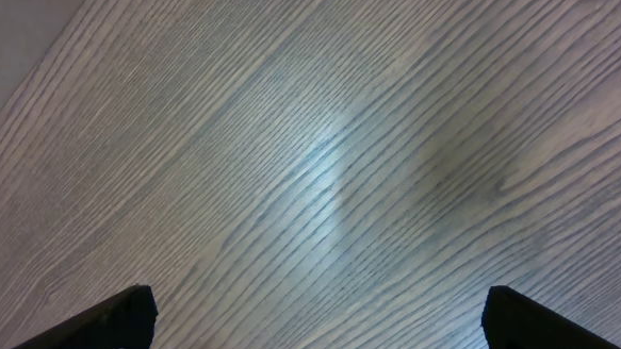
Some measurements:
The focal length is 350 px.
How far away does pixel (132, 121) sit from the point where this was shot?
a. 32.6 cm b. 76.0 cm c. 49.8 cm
a
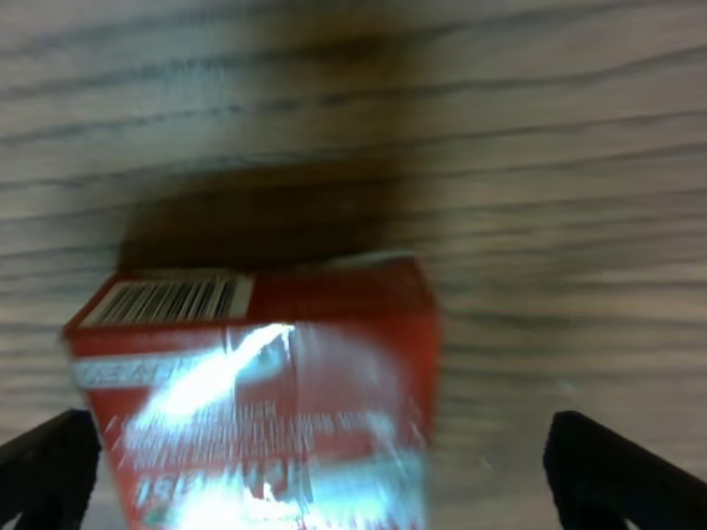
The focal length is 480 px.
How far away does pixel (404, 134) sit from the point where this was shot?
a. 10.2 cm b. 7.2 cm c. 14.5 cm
a
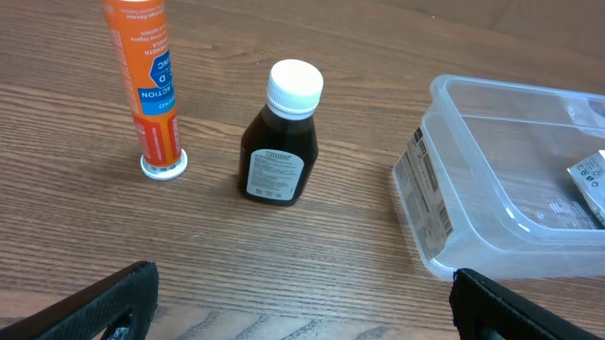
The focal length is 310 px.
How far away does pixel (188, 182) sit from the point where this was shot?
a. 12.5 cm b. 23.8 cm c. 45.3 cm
b
